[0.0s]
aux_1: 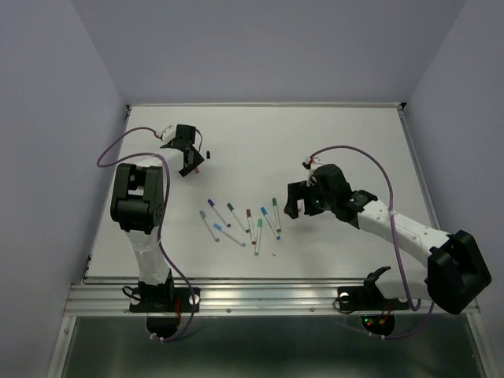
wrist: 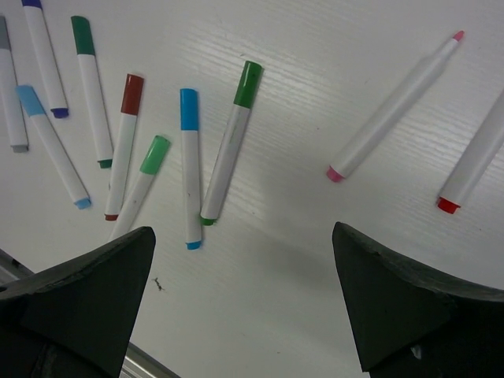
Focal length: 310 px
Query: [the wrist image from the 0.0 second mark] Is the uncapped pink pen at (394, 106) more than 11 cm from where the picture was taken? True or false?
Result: true
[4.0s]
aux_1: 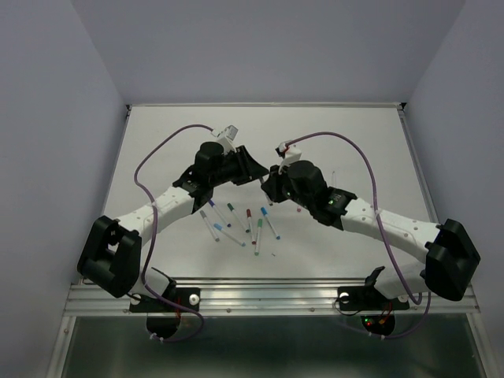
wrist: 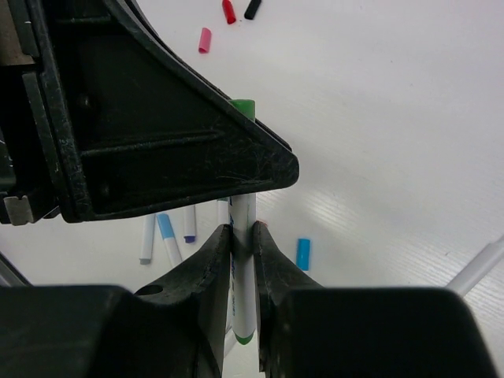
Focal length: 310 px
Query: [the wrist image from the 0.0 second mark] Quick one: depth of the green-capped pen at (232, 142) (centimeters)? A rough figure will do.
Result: 22 cm
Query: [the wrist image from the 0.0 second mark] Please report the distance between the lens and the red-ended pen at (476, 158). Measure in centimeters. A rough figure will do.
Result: 18 cm
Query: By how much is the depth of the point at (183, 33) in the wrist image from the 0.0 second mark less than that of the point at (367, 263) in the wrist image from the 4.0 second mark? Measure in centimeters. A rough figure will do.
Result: 6 cm
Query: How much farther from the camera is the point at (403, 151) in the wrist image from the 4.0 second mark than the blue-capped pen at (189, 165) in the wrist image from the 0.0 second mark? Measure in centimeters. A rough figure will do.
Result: 6 cm
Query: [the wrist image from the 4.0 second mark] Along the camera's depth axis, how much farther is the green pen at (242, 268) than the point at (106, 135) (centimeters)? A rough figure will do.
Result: 4 cm
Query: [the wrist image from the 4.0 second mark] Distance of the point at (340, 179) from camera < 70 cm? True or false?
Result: true
